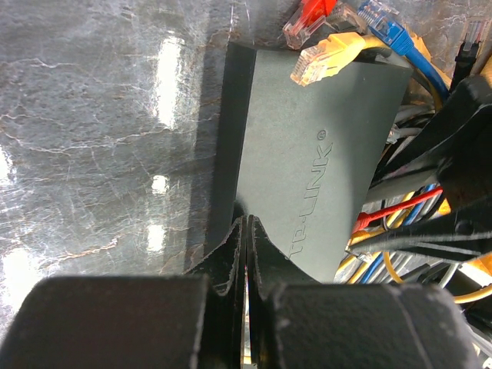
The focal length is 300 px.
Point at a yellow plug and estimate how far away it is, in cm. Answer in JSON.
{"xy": [321, 61], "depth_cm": 12.0}
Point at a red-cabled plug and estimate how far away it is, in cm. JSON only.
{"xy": [308, 18], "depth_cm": 13.6}
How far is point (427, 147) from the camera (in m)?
0.184
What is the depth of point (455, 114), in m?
0.167
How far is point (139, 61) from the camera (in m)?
0.116
